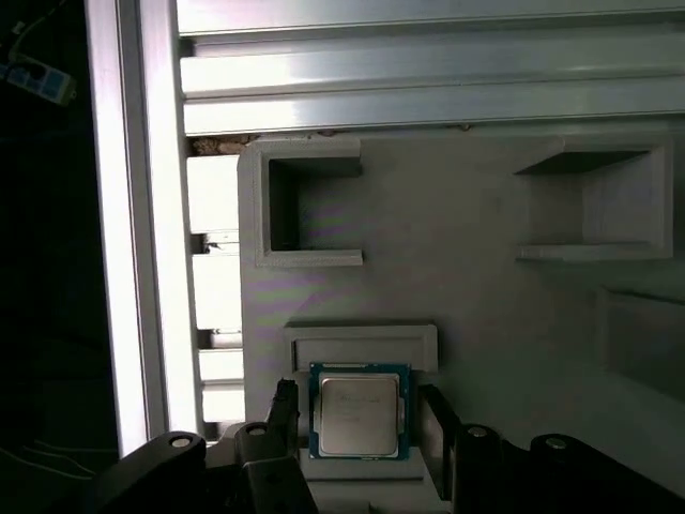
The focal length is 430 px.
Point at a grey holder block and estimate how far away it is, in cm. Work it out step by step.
Position in the image: (410, 345)
Endpoints: (287, 349), (437, 347)
Span in the image = sqrt((437 - 287)**2 + (349 - 347)**2) = 150 px
Actual span ~ 5.6 cm
Distance from the camera = focal length * actual span / span in the image = 430 * 5.6 / 150 = 16.1 cm
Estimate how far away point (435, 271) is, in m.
0.167
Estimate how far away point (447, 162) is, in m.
0.165
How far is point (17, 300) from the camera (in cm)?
102.7
